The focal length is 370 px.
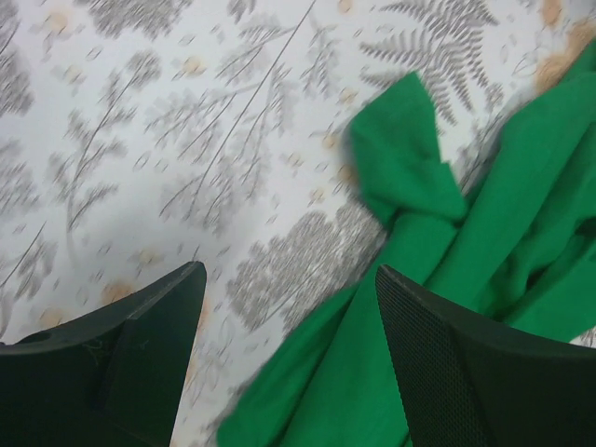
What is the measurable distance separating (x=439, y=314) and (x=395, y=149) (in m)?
0.169

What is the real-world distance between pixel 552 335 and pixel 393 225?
16.5 cm

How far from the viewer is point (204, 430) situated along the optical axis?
243mm

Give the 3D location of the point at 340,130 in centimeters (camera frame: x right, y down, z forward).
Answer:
(3.3, -6.4, 24.4)

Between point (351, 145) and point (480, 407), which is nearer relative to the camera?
point (480, 407)

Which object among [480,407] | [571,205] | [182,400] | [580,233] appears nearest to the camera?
[480,407]

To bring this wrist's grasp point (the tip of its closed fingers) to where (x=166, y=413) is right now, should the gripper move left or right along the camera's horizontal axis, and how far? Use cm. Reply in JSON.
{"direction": "left", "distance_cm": 3.6}

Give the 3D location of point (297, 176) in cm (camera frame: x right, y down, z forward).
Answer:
(0.5, -3.3, 24.0)

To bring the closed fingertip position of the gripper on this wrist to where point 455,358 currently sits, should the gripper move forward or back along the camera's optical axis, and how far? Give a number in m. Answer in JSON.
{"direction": "back", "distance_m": 0.072}

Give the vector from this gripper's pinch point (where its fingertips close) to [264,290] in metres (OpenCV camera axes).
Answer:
(-0.016, 0.024, 0.094)

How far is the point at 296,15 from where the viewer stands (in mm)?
227

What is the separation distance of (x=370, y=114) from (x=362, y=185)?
0.156ft

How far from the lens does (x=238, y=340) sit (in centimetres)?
24.2

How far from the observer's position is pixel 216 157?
8.84 inches

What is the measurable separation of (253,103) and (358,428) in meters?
0.206

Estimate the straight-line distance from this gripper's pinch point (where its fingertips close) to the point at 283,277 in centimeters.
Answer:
9.8

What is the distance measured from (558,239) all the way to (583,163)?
0.057 metres

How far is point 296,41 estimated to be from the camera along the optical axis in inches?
9.03

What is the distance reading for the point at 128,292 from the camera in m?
0.220

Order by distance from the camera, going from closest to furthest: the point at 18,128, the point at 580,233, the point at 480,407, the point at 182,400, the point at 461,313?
1. the point at 480,407
2. the point at 461,313
3. the point at 18,128
4. the point at 182,400
5. the point at 580,233

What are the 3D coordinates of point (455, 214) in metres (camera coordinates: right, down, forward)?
(0.108, -0.008, 0.238)

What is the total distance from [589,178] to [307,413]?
24.4 centimetres

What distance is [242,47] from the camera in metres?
0.221

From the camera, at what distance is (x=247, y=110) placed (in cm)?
22.6

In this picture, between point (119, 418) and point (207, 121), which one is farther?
point (207, 121)

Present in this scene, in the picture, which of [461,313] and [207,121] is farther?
[207,121]

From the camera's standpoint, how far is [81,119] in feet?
0.663
